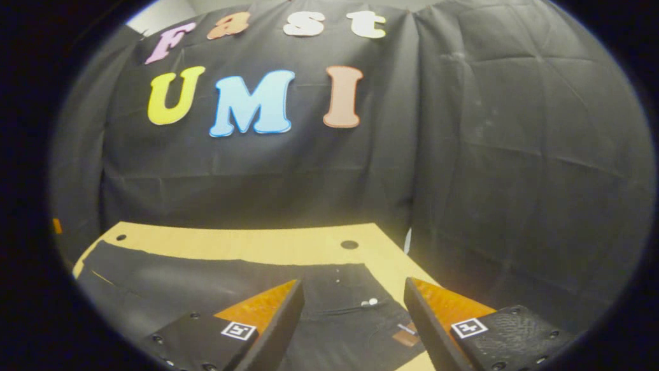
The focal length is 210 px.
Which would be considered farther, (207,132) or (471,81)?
(207,132)

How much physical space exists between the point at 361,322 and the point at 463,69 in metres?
0.923

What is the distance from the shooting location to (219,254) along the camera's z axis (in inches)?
18.70

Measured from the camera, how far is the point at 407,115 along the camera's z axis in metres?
0.766

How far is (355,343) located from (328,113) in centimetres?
79.8

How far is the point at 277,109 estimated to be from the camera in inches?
28.24

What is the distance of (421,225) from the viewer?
0.786 m

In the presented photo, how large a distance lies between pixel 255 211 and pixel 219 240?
0.239m

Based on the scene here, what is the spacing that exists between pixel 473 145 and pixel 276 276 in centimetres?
71.9

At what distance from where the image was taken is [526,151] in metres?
0.353

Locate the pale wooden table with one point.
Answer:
(251, 240)

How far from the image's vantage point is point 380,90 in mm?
766

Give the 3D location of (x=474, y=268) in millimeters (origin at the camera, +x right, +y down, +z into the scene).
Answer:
(473, 318, 496)

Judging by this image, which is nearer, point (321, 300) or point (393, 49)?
point (321, 300)

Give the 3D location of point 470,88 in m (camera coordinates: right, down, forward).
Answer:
(0.485, -0.397, 0.514)

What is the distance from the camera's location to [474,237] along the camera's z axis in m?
0.525

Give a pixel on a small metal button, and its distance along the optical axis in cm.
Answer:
(366,302), 31.4 cm

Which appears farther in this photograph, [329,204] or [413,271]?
[329,204]

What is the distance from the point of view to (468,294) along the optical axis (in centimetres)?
48.4
